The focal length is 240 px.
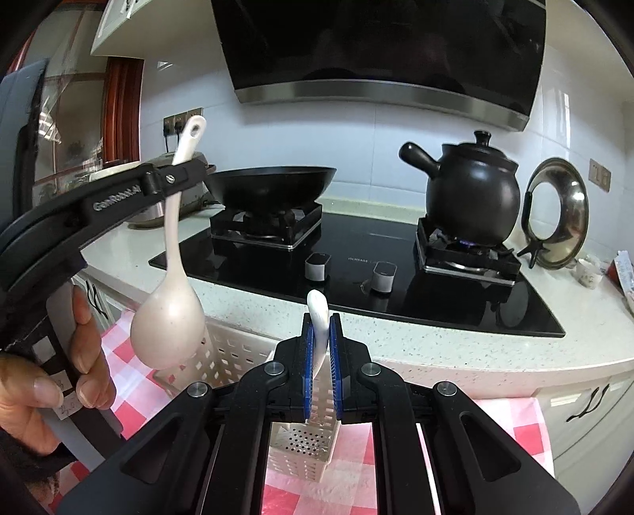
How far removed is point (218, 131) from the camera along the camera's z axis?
79.6 cm

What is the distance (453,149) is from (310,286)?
366 mm

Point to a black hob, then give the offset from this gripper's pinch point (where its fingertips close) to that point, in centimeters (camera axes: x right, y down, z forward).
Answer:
(357,269), offset (6.6, -2.3, 29.4)

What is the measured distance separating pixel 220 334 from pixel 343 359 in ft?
0.564

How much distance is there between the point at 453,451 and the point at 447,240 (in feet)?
1.428

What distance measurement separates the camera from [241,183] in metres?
0.408

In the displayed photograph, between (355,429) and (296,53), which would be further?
(296,53)

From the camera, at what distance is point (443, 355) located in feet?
0.811

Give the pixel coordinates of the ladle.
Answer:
[169,329]

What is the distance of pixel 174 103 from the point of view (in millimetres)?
782

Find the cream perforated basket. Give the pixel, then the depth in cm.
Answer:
[234, 357], 22.4 cm

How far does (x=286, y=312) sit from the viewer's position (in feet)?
1.042

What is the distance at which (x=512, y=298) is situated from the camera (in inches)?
13.47

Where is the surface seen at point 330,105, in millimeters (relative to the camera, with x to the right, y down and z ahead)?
(37, -501, 666)

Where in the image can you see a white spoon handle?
(319, 313)

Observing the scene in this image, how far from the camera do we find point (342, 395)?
6.7 centimetres

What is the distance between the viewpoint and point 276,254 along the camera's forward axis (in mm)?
468

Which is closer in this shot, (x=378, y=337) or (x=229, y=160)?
(x=378, y=337)

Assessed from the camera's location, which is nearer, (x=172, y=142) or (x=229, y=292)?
(x=229, y=292)

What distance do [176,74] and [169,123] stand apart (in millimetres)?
244

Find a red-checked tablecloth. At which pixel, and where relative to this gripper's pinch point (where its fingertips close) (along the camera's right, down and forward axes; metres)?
[131, 380], offset (-0.300, 0.153, 0.141)

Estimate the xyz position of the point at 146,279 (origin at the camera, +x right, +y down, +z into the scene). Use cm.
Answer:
(-31.8, 3.2, 36.9)
